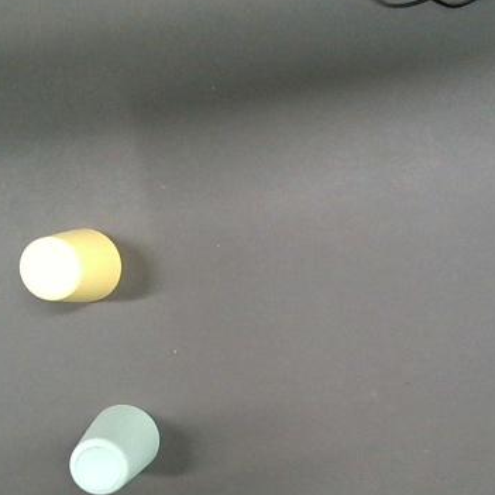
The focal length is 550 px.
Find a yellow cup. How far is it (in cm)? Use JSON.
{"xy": [72, 265], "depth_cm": 48.1}
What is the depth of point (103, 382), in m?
0.588
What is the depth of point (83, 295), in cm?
52.0
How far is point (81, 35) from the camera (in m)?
0.536
